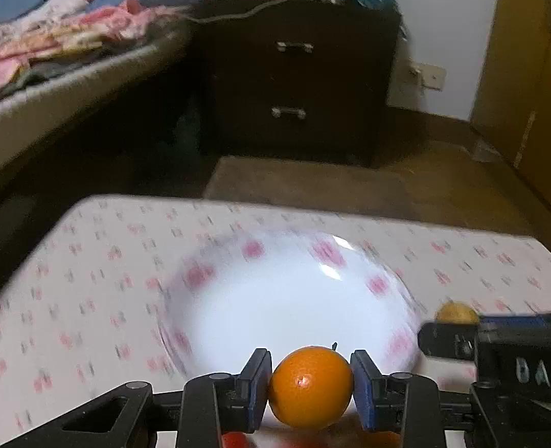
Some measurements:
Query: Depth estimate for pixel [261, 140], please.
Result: 113.7 cm
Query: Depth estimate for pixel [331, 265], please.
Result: 32.8 cm
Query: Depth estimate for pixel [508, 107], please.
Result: 107.8 cm
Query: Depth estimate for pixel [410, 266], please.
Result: 35.5 cm
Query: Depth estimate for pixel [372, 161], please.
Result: 116.3 cm
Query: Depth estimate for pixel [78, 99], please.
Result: 47.4 cm
